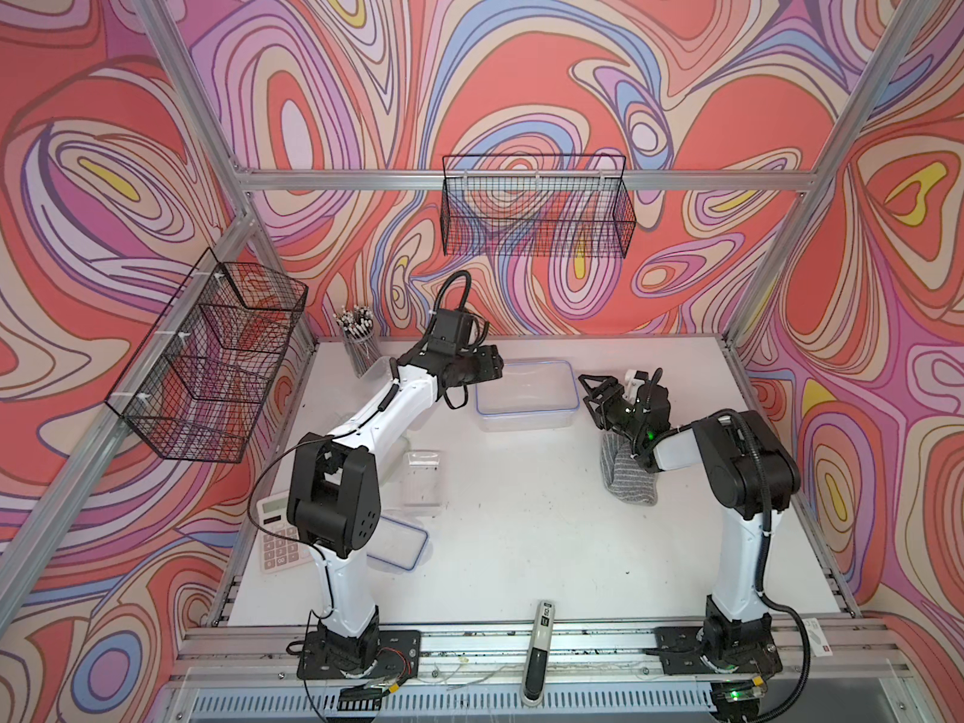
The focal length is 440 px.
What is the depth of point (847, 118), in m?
0.817
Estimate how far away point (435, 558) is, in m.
0.852
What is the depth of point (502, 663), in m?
0.741
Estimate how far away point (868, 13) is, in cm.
72.4
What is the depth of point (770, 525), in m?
0.585
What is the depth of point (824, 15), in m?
0.727
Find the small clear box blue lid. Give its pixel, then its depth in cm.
(420, 488), 94.9 cm
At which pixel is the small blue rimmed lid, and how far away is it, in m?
(397, 544), 0.872 m
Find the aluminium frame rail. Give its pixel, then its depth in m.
(247, 180), 0.893 m
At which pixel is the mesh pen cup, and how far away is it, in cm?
(356, 323), 100.7 cm
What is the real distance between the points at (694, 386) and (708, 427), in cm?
55.7
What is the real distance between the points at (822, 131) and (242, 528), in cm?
141.4
